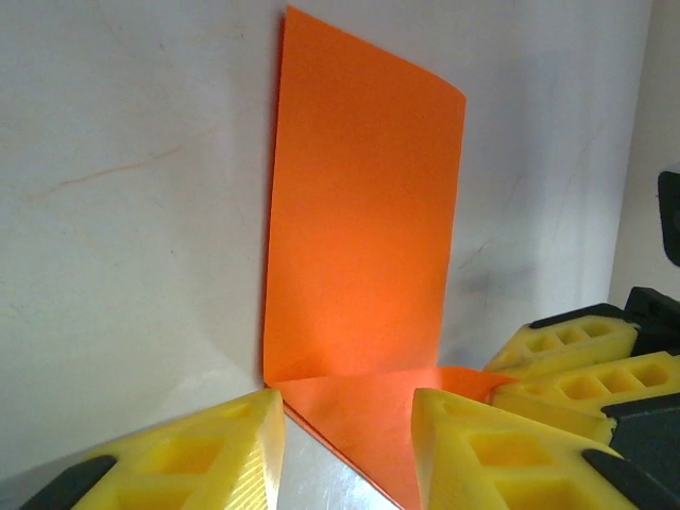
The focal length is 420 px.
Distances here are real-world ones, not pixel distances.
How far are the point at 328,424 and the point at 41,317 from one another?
0.094m

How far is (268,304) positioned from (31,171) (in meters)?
0.062

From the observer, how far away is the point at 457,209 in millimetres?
193

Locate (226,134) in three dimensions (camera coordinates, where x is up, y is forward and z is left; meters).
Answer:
(0.028, 0.098, 0.027)

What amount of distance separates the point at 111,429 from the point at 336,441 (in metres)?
0.079

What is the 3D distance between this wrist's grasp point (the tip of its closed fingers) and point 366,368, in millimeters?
62

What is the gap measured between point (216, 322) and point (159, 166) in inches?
1.56

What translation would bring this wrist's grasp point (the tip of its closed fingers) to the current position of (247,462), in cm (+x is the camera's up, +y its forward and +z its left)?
(0.3, -2.9, 1.6)

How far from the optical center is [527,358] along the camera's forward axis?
16.3 centimetres

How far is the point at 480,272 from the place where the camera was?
0.735 feet

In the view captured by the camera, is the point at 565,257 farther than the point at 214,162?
Yes

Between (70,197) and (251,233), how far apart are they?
42mm

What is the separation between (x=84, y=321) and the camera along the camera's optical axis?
8.1 centimetres

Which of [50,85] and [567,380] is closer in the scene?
[50,85]

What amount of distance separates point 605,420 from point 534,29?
0.691ft

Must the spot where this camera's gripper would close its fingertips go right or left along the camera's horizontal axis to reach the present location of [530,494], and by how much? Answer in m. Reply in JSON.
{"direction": "right", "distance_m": 0.025}

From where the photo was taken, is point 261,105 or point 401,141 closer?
point 261,105

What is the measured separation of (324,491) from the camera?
14.7 cm

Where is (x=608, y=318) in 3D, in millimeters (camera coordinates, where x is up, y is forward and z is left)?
(-27, 173, -112)

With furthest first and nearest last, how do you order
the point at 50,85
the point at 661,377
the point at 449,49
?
1. the point at 449,49
2. the point at 661,377
3. the point at 50,85

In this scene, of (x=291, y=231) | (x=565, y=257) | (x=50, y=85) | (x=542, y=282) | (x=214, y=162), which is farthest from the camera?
(x=565, y=257)

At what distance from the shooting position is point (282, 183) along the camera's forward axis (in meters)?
0.113

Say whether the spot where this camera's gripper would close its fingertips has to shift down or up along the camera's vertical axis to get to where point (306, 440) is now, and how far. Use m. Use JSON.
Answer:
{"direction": "down", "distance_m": 0.026}

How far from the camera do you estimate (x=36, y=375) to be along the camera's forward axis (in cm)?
7.6

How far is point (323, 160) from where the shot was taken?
0.404 ft

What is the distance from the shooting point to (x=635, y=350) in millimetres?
161

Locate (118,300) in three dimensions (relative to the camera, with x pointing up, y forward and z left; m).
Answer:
(-0.009, 0.085, 0.045)
